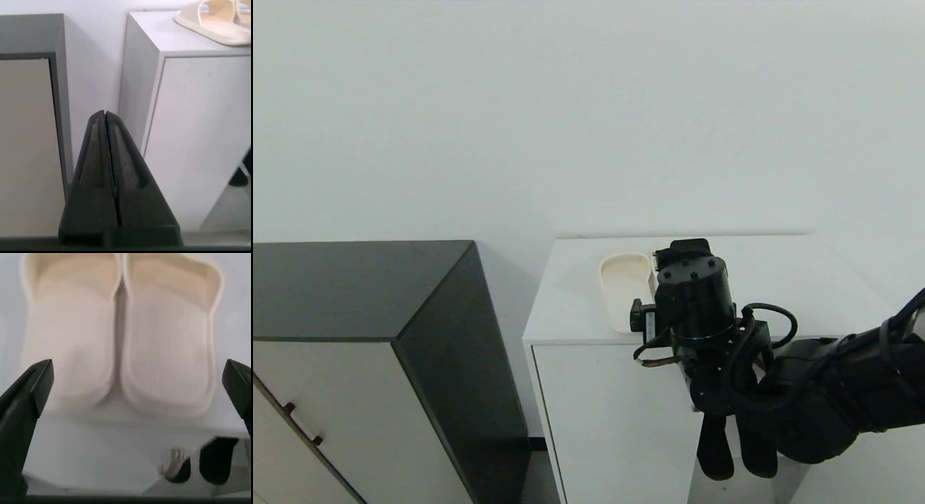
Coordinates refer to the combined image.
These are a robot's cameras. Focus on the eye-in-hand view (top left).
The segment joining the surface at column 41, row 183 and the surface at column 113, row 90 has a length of 34.2cm.
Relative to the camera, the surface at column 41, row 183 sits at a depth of 51.7cm.
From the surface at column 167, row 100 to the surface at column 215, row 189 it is 34.9cm.
